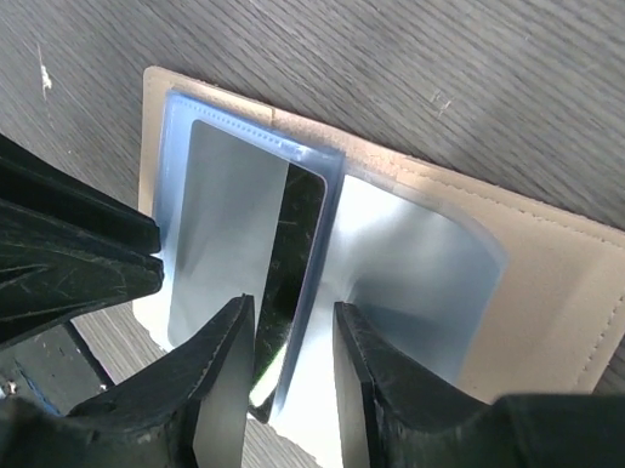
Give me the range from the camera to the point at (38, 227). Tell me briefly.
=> 142 millimetres from the camera.
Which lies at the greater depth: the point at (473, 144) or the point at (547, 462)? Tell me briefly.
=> It would be the point at (473, 144).
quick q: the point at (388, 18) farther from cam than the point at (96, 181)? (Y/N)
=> N
